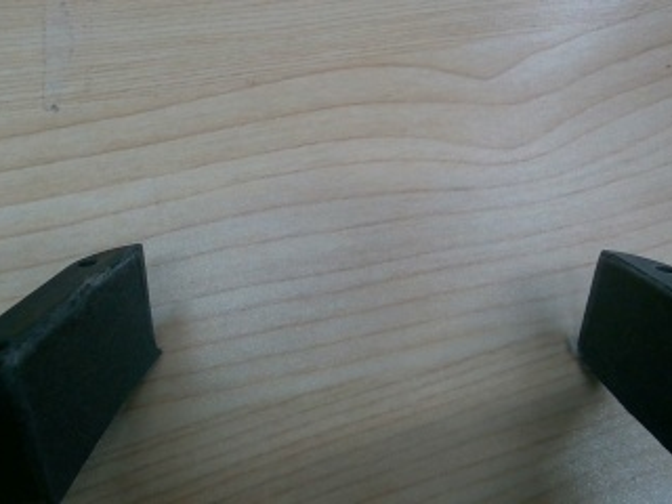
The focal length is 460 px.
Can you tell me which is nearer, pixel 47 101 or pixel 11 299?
pixel 11 299

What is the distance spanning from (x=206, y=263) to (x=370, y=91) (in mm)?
67

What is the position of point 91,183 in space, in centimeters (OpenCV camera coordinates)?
(-6.2, -1.7, 11.4)

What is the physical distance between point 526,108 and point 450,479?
99mm

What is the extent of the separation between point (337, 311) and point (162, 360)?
3.9 cm

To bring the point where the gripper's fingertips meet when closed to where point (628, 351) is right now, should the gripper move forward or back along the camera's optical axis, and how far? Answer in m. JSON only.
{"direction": "back", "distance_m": 0.036}

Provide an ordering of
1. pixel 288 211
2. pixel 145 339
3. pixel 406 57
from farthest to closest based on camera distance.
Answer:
pixel 406 57 → pixel 288 211 → pixel 145 339

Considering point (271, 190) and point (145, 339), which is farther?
point (271, 190)

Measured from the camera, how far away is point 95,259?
0.258 feet

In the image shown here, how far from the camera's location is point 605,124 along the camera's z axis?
5.01 inches

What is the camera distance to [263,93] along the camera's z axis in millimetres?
128

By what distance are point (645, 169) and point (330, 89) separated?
0.09 meters

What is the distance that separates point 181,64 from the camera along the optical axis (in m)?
0.13

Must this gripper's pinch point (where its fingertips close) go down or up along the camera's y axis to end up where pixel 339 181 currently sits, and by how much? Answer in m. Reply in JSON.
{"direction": "up", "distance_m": 0.025}

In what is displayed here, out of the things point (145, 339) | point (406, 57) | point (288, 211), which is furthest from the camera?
point (406, 57)

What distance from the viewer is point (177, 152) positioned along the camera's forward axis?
11.9cm

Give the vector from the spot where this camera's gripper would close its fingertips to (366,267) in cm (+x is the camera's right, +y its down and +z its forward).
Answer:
(0.1, -0.4, -0.7)

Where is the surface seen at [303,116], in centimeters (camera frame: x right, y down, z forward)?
(-0.9, -3.7, 12.5)

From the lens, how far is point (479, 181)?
0.12 meters

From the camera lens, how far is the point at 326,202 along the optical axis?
0.11 m

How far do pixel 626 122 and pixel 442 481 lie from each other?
0.354 ft

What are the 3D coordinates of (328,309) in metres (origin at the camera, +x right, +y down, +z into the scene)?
(-0.002, 0.013, 0.102)

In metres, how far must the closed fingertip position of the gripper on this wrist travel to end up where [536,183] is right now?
0.05

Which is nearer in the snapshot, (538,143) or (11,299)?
(11,299)

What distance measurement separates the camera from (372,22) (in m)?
0.14

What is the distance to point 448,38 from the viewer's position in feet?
0.46
